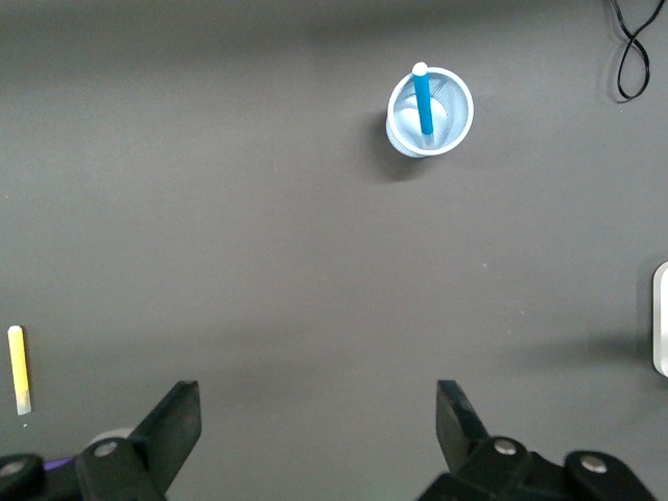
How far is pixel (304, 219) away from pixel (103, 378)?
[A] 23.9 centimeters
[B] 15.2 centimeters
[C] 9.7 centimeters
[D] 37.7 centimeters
D
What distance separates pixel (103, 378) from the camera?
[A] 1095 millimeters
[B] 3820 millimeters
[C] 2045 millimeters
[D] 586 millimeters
D
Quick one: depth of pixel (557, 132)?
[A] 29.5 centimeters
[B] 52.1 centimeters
B
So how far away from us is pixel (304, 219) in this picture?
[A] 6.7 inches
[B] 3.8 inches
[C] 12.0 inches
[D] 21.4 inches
D
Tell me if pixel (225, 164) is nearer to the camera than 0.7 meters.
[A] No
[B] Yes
B
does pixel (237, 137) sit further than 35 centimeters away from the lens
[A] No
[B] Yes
B
